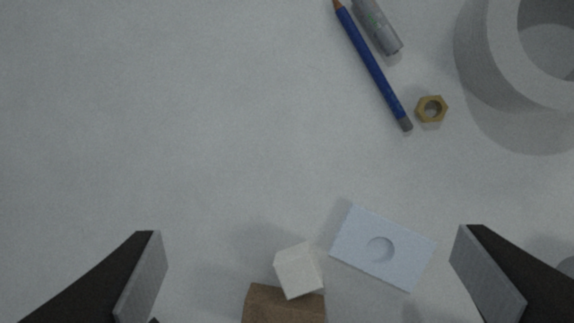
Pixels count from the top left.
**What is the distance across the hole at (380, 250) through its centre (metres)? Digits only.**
0.022

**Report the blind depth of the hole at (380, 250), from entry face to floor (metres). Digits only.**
0.004

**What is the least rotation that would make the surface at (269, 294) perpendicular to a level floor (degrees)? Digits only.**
0

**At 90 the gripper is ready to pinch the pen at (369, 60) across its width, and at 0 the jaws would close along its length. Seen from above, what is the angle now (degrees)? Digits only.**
60

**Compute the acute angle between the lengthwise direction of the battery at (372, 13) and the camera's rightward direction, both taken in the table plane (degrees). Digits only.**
57

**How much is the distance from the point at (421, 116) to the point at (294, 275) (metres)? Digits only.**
0.150

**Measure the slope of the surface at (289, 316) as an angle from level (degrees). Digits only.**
0

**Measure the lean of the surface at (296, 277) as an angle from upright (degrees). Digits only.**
90

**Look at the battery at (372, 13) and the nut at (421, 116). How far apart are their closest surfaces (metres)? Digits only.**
0.038

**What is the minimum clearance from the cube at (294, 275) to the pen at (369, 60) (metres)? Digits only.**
0.112

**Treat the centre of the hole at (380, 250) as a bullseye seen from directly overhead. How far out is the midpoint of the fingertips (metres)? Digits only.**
0.076

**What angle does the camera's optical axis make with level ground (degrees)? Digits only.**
83

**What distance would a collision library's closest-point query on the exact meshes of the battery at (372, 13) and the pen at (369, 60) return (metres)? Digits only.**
0.005

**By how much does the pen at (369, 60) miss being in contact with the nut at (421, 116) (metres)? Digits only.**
0.007

